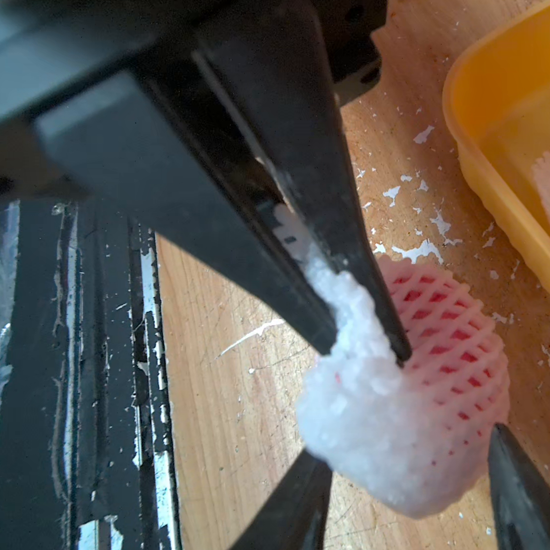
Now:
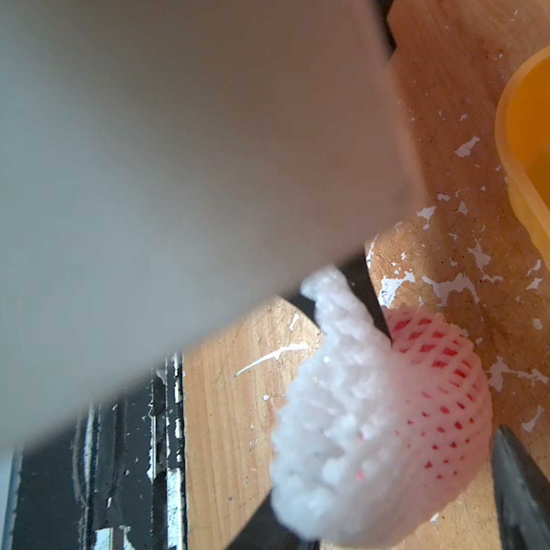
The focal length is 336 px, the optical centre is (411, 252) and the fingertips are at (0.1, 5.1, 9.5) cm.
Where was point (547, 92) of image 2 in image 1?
[485, 78]
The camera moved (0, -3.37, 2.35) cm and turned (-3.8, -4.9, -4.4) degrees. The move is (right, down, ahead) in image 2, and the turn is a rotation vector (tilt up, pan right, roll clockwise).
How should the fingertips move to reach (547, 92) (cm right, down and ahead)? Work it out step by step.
Same point in image 1: (485, 78)
Lens distortion: small, but non-square pixels can throw off triangulation
Depth ~ 18.5 cm
Right of the camera ~ 7.5 cm
Down from the camera ~ -8.2 cm
From the fingertips = (right, down, depth) - fingertips = (7.5, -8.2, 18.5) - (0.1, 5.1, 9.5) = (7.4, -13.3, 9.0) cm
Between the fingers? no
